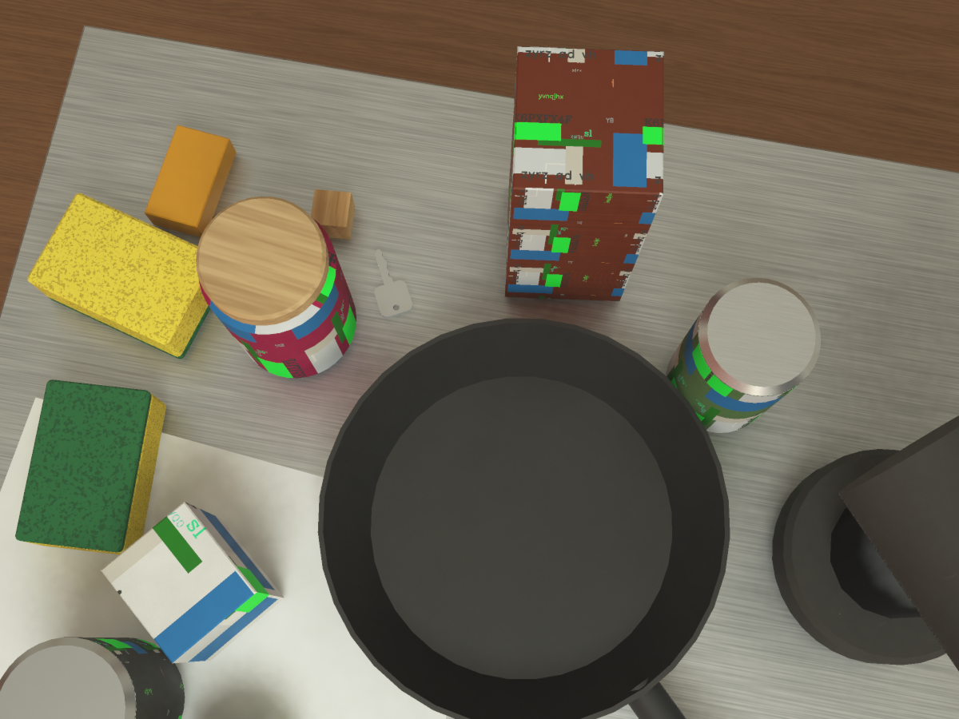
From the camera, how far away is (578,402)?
73.3cm

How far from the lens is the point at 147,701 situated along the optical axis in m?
0.613

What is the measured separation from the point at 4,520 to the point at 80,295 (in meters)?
0.148

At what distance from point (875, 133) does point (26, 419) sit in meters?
1.358

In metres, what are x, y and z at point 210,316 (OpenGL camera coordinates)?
(-0.174, 0.028, -0.751)

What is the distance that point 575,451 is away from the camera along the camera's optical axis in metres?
0.725

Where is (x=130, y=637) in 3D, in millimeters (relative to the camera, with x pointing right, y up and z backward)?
(-211, -168, -703)

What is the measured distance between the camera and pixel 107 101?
78.7 centimetres

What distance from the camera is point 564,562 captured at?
0.709 meters

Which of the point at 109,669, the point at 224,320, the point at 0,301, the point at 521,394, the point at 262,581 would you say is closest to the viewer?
the point at 109,669

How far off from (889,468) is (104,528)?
1.429ft

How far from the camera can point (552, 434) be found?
0.728 metres

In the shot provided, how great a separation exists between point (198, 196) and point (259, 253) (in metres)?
0.148

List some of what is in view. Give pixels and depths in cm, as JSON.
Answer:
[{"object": "sponge", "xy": [123, 276], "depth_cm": 71.5}, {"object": "cube", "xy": [334, 212], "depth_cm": 74.3}]

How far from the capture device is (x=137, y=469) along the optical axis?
689mm

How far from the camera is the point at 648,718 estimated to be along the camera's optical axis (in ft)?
2.129

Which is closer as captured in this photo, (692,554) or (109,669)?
(109,669)

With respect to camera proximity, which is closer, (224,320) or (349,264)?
(224,320)
